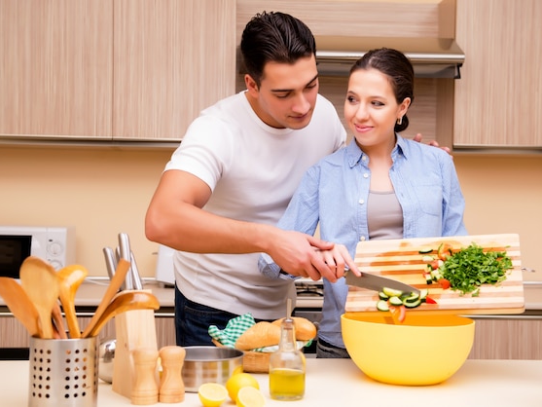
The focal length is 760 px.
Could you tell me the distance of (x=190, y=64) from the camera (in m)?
3.16

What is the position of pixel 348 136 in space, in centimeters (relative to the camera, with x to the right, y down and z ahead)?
(36, -31, 357)

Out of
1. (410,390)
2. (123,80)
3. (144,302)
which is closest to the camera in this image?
(144,302)

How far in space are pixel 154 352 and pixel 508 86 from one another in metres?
2.38

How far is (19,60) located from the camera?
3122mm

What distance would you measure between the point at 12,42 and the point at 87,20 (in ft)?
1.04

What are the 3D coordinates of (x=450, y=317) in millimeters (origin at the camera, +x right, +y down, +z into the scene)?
(392, 250, 1670)

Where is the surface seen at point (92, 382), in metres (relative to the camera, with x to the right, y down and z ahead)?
(-0.30, 0.30, 1.27)

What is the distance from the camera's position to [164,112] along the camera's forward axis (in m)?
3.16

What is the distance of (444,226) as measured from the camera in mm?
2029

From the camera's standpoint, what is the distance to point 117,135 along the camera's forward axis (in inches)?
125

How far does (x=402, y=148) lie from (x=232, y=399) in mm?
926

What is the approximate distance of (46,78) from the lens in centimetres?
313

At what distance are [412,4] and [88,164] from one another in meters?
1.68

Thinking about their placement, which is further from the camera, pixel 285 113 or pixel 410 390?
pixel 285 113

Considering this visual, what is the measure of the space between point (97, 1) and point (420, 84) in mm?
1495

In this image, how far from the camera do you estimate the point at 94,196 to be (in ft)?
11.5

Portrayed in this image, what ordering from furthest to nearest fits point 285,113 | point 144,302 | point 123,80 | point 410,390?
1. point 123,80
2. point 285,113
3. point 410,390
4. point 144,302

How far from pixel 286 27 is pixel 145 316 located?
2.85ft

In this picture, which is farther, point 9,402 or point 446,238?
point 446,238

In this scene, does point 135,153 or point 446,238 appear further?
point 135,153

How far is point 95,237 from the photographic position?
3508 mm

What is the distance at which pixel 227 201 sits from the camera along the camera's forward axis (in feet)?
6.91
